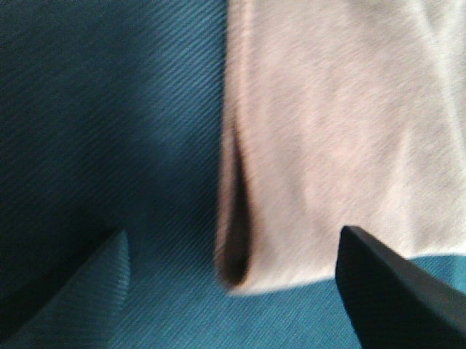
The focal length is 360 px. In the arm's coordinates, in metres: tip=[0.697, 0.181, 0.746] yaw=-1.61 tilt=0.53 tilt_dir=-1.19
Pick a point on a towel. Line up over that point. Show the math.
Towel: pixel (335, 131)
Going straight down, the gripper lands at: (214, 240)
Error right in the image ≈ 0.058 m
Error up in the image ≈ 0.038 m
Image right, in the arm's axes = (cos(yaw), sin(yaw)) = (cos(-1.61), sin(-1.61)) = (-0.039, -0.999)
Image up, in the arm's axes = (-sin(yaw), cos(yaw)) = (0.999, -0.039)
Move = error right * image right + error up * image up = 0.058 * (-0.039, -0.999) + 0.038 * (0.999, -0.039) = (0.036, -0.059) m
New position = tip + move = (0.697, 0.181) + (0.036, -0.059) = (0.733, 0.122) m
Distance to move = sqrt(0.036^2 + (-0.059)^2) = 0.069 m
Already lined up (within 0.02 m)? 0.069 >= 0.02, so no
